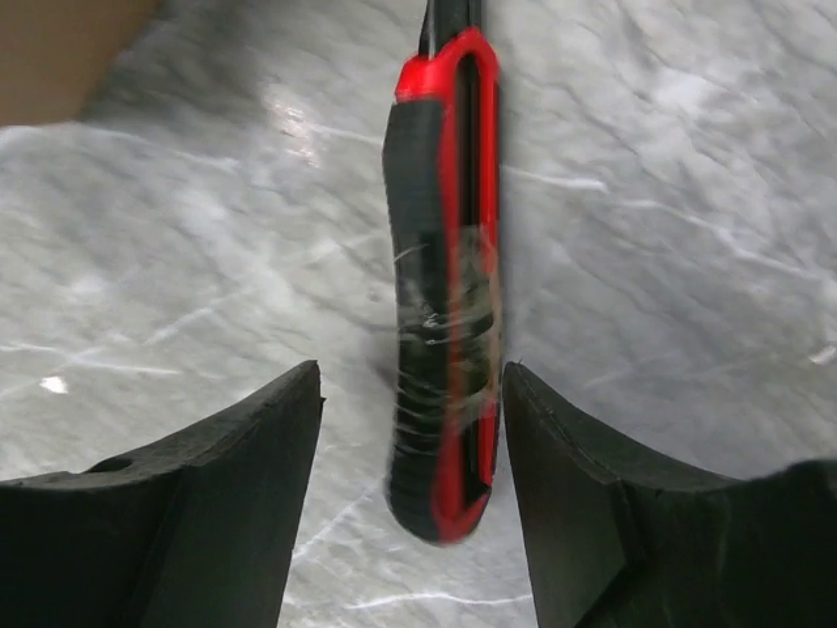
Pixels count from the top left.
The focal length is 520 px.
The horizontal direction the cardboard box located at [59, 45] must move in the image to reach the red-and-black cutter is right.
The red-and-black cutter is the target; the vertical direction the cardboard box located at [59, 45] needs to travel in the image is down.
